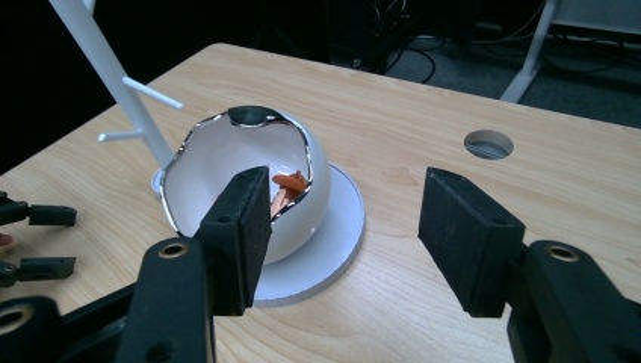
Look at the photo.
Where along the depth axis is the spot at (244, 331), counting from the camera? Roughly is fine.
Around 10 in.

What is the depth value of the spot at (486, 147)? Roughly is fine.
The spot at (486, 147) sits about 15 in away.

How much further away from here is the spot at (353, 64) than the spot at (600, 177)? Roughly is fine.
Around 52 in deeper.

